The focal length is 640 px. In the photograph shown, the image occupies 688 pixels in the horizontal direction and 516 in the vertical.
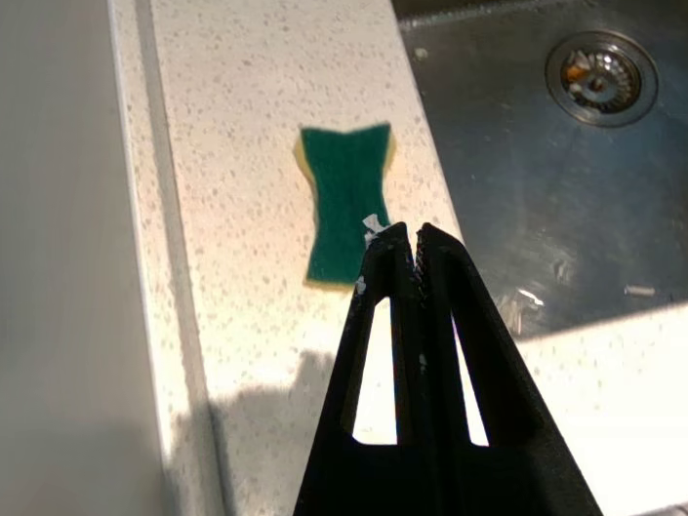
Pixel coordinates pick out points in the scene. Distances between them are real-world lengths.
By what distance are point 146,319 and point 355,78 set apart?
0.196 metres

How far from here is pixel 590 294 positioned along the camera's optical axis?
0.554 meters

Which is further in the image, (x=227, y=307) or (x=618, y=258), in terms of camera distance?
(x=618, y=258)

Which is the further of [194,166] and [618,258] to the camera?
[618,258]

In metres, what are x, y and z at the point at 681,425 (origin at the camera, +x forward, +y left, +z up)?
(0.314, -0.170, -0.085)

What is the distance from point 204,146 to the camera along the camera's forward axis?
38.0cm

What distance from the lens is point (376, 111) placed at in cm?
38.3

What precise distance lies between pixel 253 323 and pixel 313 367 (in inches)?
1.57

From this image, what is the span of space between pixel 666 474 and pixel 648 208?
0.337m

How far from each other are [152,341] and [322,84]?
0.190 meters

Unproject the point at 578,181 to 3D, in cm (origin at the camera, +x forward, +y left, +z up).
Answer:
(59.2, -21.8, 7.1)

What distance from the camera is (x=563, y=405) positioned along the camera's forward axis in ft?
1.044

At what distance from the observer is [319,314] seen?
33.8 centimetres

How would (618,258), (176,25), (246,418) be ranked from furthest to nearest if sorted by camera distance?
(618,258) > (176,25) > (246,418)

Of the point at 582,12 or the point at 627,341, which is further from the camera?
the point at 582,12

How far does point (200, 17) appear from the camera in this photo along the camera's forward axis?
418 mm

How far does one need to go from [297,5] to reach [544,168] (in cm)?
29.4

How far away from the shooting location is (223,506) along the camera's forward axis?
0.997 feet

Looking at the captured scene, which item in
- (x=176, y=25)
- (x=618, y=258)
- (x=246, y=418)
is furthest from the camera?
(x=618, y=258)

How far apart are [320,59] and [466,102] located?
0.265m

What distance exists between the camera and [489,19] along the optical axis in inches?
25.99

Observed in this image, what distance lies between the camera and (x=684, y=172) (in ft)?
1.943

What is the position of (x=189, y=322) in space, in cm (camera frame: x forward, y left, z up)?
(32.2, 7.8, -3.2)
